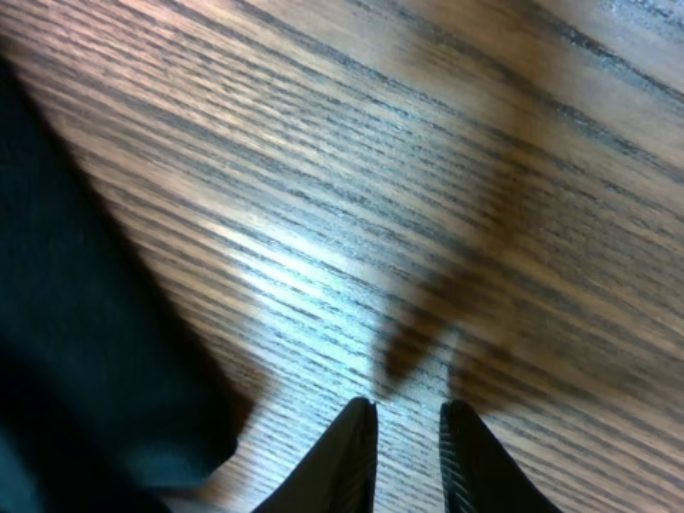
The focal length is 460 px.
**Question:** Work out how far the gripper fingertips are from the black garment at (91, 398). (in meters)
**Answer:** 0.077 meters.

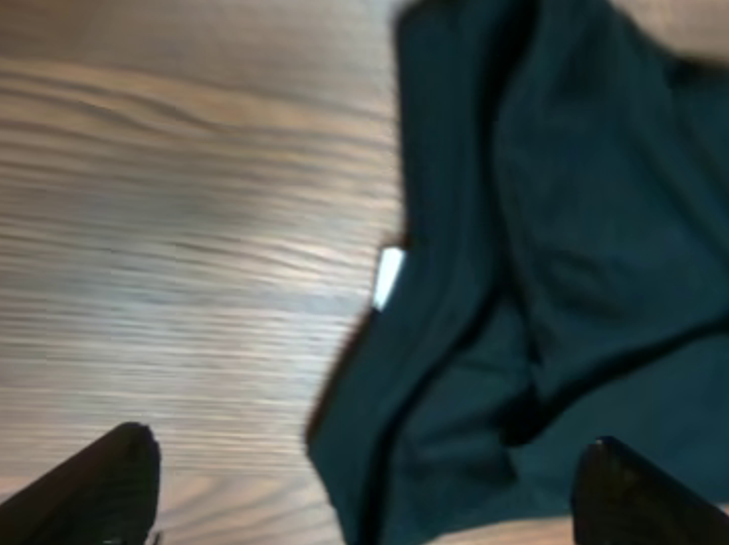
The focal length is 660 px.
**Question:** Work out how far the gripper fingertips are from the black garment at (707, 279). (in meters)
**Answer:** 0.203 meters.

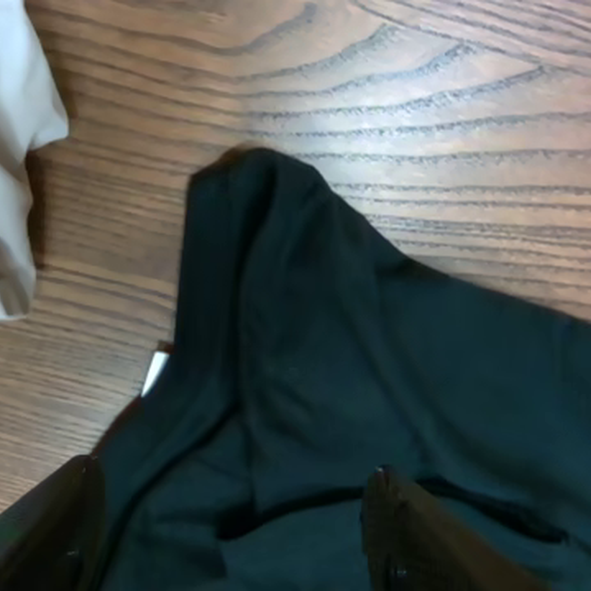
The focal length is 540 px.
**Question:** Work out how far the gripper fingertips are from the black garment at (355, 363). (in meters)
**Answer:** 0.155 meters.

